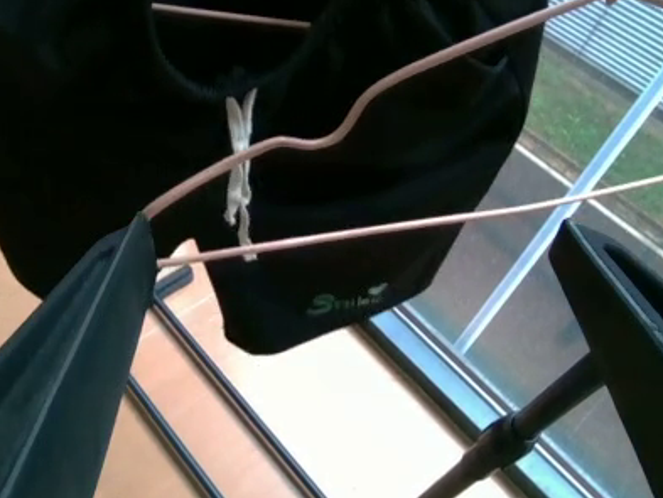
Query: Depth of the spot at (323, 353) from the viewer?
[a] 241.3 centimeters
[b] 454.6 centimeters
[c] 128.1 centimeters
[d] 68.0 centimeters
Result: c
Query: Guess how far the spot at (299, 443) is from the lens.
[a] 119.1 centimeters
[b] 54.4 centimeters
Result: a
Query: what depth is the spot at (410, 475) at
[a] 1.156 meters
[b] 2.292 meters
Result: a
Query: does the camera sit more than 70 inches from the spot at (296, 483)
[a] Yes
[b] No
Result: b
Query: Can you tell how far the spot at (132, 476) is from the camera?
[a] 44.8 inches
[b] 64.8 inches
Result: a
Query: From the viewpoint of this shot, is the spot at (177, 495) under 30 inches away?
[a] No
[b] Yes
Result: a
